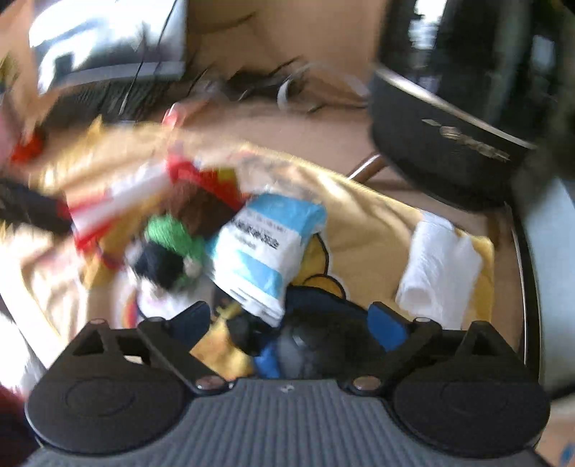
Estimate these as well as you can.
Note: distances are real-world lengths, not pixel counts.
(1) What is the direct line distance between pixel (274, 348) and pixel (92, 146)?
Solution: roughly 17.7 in
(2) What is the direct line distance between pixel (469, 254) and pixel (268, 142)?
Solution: roughly 11.1 in
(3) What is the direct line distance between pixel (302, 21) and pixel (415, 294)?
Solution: roughly 17.4 in
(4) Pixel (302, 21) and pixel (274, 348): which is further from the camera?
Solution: Pixel (302, 21) lies farther out.
